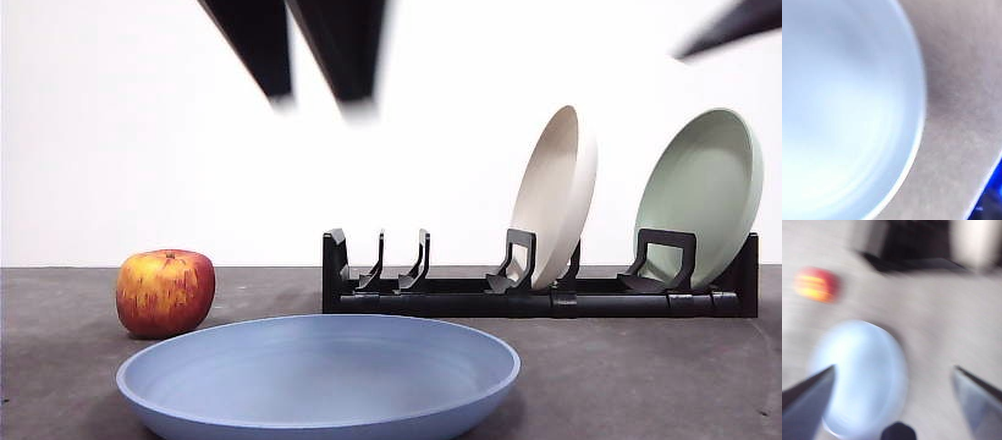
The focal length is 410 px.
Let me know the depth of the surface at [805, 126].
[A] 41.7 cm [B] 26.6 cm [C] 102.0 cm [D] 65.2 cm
[B] 26.6 cm
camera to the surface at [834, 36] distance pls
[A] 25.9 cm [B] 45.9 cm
[A] 25.9 cm
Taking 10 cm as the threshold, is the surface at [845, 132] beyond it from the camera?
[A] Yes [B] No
[A] Yes
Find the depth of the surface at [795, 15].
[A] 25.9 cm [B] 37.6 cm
[A] 25.9 cm
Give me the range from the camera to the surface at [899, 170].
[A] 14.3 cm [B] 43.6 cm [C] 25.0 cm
[C] 25.0 cm
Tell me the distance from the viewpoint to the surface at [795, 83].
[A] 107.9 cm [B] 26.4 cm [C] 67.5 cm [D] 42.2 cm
[B] 26.4 cm
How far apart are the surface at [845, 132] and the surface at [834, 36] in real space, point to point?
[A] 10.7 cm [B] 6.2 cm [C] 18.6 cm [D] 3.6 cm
[B] 6.2 cm
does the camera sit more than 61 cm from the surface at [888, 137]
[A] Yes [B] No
[B] No
